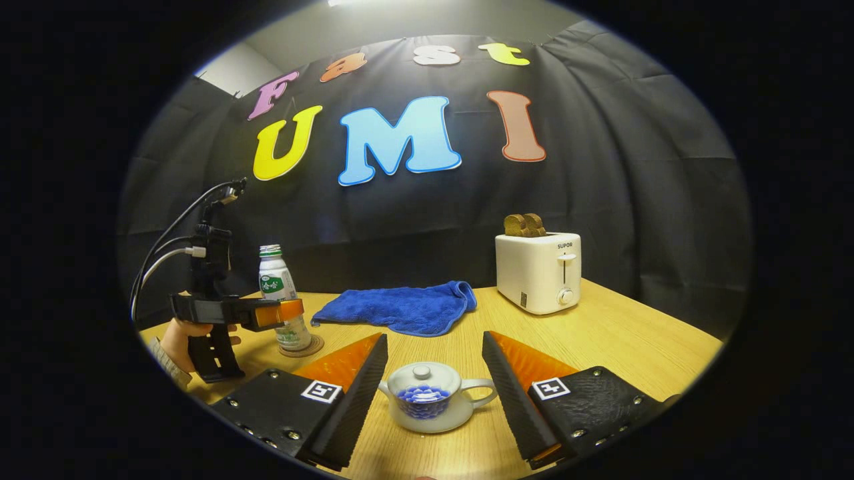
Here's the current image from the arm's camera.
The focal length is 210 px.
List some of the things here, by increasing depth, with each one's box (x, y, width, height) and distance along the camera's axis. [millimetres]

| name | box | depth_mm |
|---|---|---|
| white toaster | [496, 233, 86, 82] | 344 |
| blue towel | [311, 281, 165, 56] | 420 |
| blue letter M | [338, 96, 124, 90] | 557 |
| brown letter I | [487, 91, 59, 70] | 563 |
| yellow letter U | [253, 105, 69, 76] | 576 |

